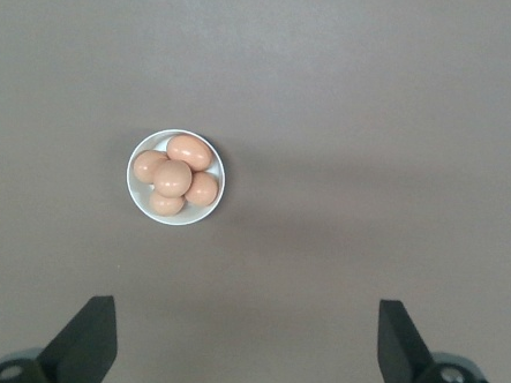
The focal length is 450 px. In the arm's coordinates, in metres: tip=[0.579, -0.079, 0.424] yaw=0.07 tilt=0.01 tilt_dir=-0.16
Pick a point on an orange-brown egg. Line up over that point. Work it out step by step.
Orange-brown egg: at (171, 179)
Going straight down, the gripper lands at: (266, 154)
Offset right in the picture ≈ -0.112 m
Offset up in the picture ≈ -0.018 m
Picture right, in the arm's axes = (cos(yaw), sin(yaw)) = (cos(0.07), sin(0.07)) = (0.998, 0.070)
Picture up, in the arm's axes = (-sin(yaw), cos(yaw)) = (-0.070, 0.998)
Move = offset right * picture right + offset up * picture up = -0.112 * (0.998, 0.070) + (-0.018) * (-0.070, 0.998) = (-0.111, -0.026) m
Goal = tip + move = (0.579, -0.079) + (-0.111, -0.026) = (0.468, -0.105) m
Length of the move = sqrt((-0.111)^2 + (-0.026)^2) = 0.114 m
Lined up before the move (within 0.02 m)? 0.114 >= 0.02, so no
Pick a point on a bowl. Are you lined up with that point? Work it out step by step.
Bowl: at (141, 190)
Going straight down, the gripper lands at: (266, 154)
Offset right in the picture ≈ -0.156 m
Offset up in the picture ≈ -0.038 m
Picture right, in the arm's axes = (cos(yaw), sin(yaw)) = (cos(0.07), sin(0.07)) = (0.998, 0.070)
Picture up, in the arm's axes = (-sin(yaw), cos(yaw)) = (-0.070, 0.998)
Move = offset right * picture right + offset up * picture up = -0.156 * (0.998, 0.070) + (-0.038) * (-0.070, 0.998) = (-0.153, -0.049) m
Goal = tip + move = (0.579, -0.079) + (-0.153, -0.049) = (0.426, -0.128) m
Length of the move = sqrt((-0.153)^2 + (-0.049)^2) = 0.161 m
Lined up (within 0.02 m)? 0.161 >= 0.02, so no
